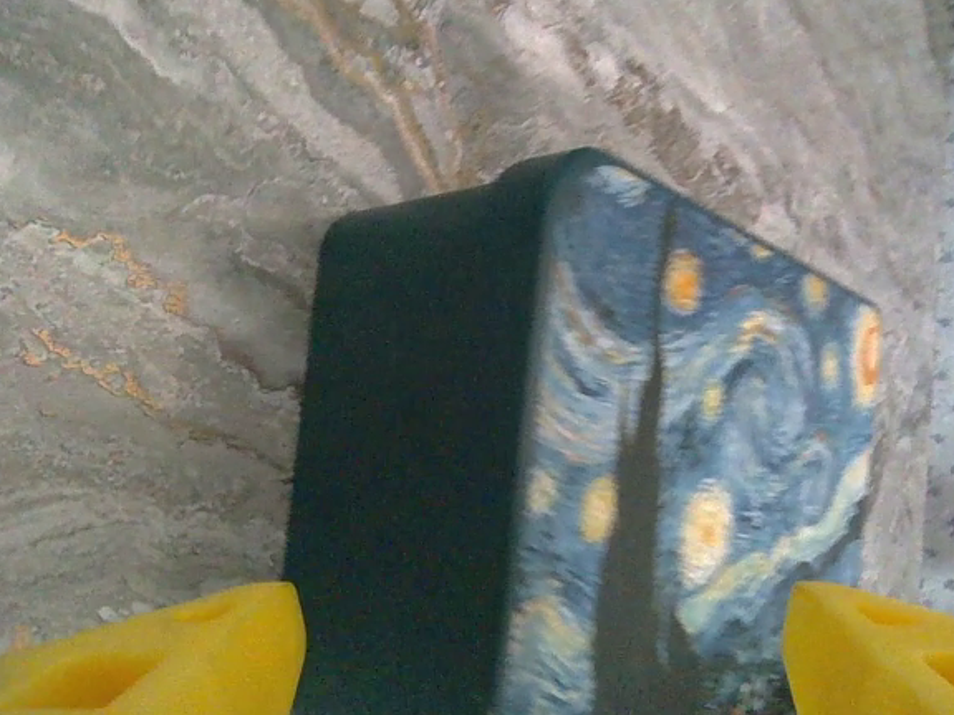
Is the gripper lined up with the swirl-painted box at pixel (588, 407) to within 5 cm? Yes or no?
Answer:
Yes.
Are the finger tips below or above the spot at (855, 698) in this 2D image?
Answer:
Above.
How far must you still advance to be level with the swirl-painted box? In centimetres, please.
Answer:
2.7
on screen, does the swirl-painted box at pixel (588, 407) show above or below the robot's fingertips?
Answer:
Above.
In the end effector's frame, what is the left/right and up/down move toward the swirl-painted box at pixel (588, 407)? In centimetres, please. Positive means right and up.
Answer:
[0.8, 2.0]
